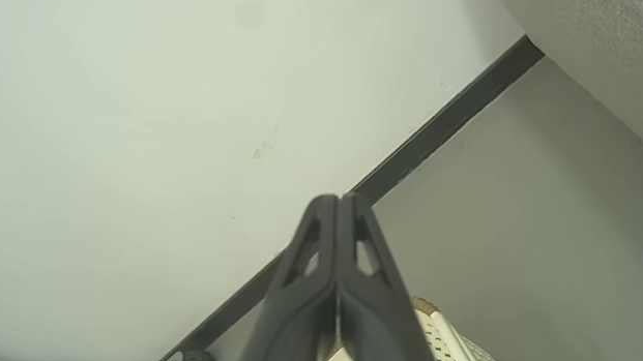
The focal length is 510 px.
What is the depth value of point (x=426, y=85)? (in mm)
around 701 millimeters
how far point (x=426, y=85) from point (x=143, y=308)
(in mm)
around 627 millimeters
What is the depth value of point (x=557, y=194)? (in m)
around 0.581 meters
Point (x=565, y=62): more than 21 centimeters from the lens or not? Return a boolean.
true
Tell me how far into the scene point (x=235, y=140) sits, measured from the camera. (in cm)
around 72.5 centimeters
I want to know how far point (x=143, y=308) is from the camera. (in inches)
around 36.4 inches
